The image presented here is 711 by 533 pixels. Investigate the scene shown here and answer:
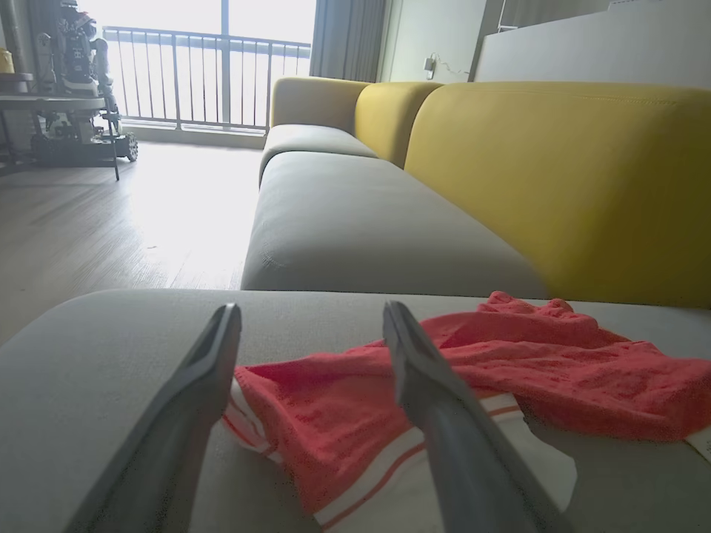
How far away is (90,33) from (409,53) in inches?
88.73

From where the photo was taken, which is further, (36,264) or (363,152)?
(363,152)

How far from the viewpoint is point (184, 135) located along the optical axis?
3.510m

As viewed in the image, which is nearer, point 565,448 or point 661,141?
point 565,448

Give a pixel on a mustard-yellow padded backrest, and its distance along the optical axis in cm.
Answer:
(576, 170), 74.4 cm

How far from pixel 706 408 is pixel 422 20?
273.5cm

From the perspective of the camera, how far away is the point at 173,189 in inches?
82.20

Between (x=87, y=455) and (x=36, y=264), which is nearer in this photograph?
(x=87, y=455)

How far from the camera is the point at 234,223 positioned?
172.9cm

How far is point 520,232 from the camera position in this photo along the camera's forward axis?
0.873 metres

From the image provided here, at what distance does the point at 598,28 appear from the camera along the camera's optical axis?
3.720 ft

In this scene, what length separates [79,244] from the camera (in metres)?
1.282

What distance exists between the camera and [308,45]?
11.555 ft

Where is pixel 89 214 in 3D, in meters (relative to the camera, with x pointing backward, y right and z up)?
(-1.563, -1.248, 0.251)

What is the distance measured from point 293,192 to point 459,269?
1.541 ft

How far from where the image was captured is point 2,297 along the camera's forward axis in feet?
3.015

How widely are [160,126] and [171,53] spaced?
68.8 cm

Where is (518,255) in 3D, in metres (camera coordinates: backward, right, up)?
(-0.791, 0.334, 0.021)
